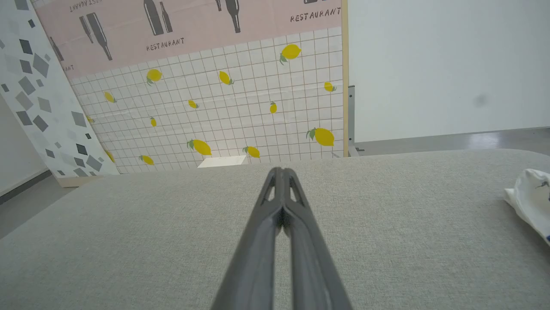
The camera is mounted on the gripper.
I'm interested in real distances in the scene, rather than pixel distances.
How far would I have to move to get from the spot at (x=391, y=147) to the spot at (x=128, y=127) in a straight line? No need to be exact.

136 cm

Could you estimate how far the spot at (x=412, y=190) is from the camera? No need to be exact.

30 cm

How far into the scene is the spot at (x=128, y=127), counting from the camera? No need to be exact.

106 cm

